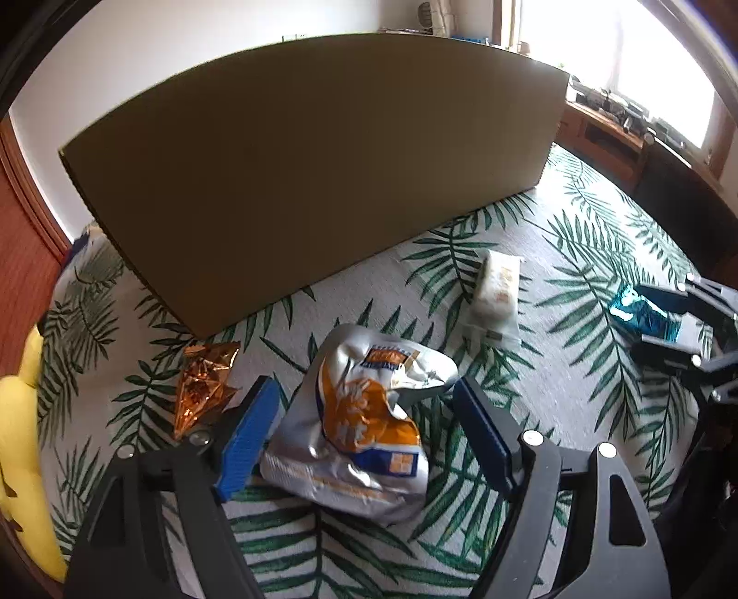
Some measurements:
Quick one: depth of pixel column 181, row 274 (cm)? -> 10.0 centimeters.
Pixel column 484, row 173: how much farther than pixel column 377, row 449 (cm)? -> 7.1 centimeters.
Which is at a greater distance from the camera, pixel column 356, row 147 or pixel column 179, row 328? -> Pixel column 179, row 328.
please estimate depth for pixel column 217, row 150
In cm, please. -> 7.3 centimeters.
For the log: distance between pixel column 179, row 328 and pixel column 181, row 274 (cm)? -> 6.0 centimeters.
